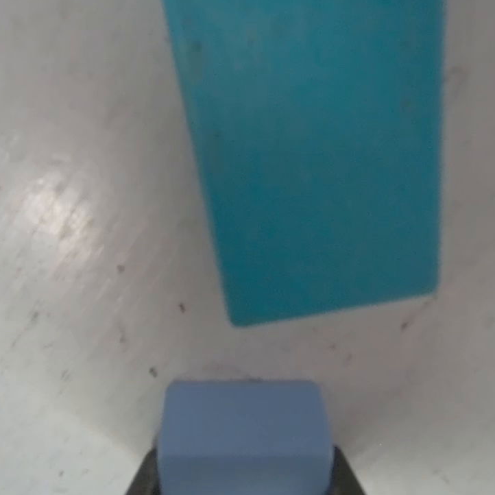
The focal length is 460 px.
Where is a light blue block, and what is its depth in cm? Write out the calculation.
Position in the image: (246, 434)
Edges: (160, 479), (329, 479)
Size in pixels = 329 - 160 = 169 px
Physical size ≈ 2.7 cm
Distance from the camera = focal length * physical size / size in pixels = 460 * 2.7 / 169 = 7.3 cm
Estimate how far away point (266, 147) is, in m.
0.066
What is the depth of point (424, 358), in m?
0.085
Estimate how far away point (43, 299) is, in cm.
7.9
